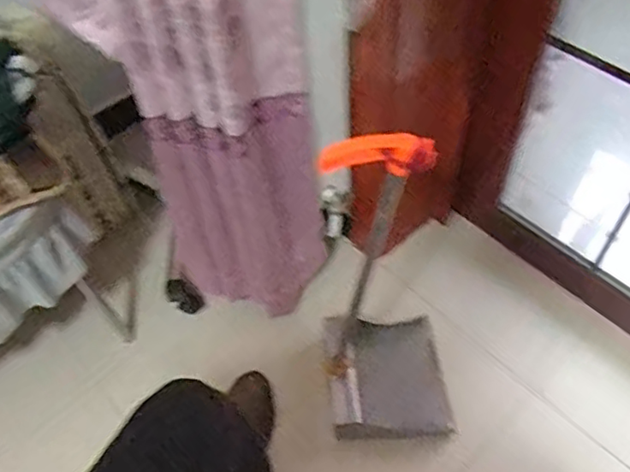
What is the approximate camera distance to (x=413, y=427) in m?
1.13

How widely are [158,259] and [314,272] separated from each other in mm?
322

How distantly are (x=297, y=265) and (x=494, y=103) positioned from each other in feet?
1.58

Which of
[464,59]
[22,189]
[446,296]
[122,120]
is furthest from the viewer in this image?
[122,120]

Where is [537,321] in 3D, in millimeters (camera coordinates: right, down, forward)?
(471, 181, 1296)

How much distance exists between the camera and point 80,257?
1084mm

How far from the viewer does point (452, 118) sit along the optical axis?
110.3 centimetres

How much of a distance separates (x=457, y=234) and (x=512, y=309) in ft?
0.69

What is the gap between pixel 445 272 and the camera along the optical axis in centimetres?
131.8

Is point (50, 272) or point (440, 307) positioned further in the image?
point (440, 307)

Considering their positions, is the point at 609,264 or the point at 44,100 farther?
the point at 609,264

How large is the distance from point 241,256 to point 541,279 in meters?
0.72

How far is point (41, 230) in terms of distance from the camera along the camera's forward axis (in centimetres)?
98.5

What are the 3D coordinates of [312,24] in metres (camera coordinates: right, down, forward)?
(-0.004, -0.293, 0.846)

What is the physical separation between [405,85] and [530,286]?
0.62m

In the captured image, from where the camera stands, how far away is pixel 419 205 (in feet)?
4.21

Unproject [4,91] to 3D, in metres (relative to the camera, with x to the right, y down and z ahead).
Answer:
(-0.466, -0.217, 0.917)

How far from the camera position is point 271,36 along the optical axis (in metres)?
0.82

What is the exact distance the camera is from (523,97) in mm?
1100

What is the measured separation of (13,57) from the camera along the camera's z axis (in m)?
0.95

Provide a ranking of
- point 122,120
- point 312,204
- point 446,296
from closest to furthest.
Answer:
point 312,204 → point 446,296 → point 122,120

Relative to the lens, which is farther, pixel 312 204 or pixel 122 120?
pixel 122 120

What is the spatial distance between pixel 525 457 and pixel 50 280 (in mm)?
882
